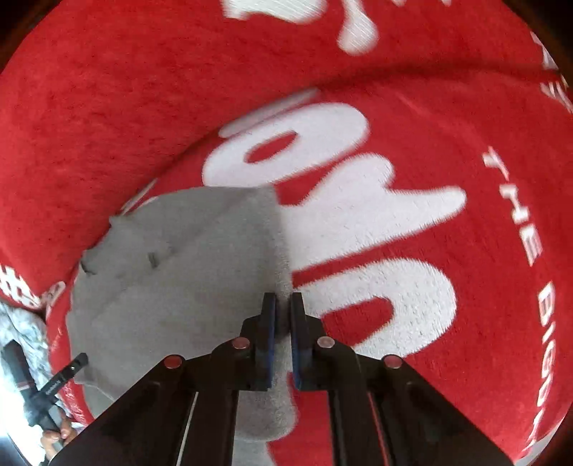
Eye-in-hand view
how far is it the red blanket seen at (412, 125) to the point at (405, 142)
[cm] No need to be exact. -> I'd say 2 cm.
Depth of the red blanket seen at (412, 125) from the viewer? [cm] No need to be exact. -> Maybe 12 cm.
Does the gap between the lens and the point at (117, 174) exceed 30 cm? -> No.
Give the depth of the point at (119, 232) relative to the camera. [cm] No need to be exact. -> About 20 cm.
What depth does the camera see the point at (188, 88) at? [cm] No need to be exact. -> Depth: 11 cm.
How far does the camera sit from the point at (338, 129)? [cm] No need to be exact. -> Somewhere near 14 cm.
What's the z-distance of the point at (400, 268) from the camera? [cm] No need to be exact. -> That's 11 cm.
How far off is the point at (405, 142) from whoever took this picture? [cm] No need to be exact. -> Somewhere near 12 cm.
